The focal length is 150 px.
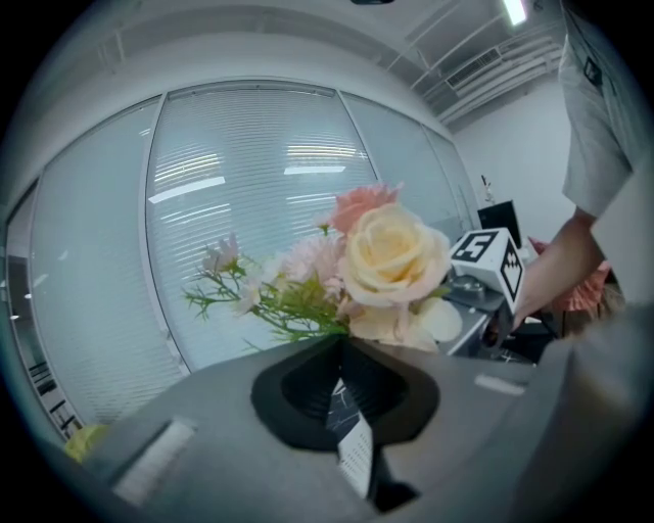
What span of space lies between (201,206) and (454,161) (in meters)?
2.545

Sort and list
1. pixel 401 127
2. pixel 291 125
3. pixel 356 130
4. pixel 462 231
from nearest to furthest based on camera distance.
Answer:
pixel 291 125 < pixel 356 130 < pixel 401 127 < pixel 462 231

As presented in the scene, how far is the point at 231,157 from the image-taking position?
498mm

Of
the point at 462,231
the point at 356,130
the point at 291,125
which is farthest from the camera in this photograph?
the point at 462,231

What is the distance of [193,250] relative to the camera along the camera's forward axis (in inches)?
16.62

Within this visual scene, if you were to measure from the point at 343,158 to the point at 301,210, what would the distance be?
40.4 centimetres

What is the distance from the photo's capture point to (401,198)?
0.892 meters

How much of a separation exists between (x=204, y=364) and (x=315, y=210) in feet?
2.410

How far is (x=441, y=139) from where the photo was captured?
1.440 metres

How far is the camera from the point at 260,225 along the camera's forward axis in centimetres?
53.8

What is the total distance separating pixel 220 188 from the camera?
0.477 m

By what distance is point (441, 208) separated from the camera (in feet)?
3.693

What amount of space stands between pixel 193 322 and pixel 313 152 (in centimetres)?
86.9

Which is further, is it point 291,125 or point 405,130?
point 405,130

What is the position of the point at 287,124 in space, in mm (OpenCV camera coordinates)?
(-226, -690, 616)

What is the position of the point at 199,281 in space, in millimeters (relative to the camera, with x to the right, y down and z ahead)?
(-448, 75, 424)

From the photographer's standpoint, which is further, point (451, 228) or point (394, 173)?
point (451, 228)

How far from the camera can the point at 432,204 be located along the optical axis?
106.1 centimetres

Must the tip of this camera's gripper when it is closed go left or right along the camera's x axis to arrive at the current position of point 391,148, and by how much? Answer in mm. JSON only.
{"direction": "right", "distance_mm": 423}

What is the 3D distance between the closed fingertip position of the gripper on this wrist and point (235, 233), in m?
0.543

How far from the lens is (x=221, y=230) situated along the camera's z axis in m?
0.473

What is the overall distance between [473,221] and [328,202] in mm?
1994

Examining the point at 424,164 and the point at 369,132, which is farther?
the point at 424,164

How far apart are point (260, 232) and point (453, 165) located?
7.363 feet

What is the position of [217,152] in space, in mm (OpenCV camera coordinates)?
(-475, -443, 471)

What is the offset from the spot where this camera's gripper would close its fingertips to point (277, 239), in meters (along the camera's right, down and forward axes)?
(-0.215, -0.129, 0.453)

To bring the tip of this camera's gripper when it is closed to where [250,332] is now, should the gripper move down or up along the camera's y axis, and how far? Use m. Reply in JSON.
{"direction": "down", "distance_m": 0.209}
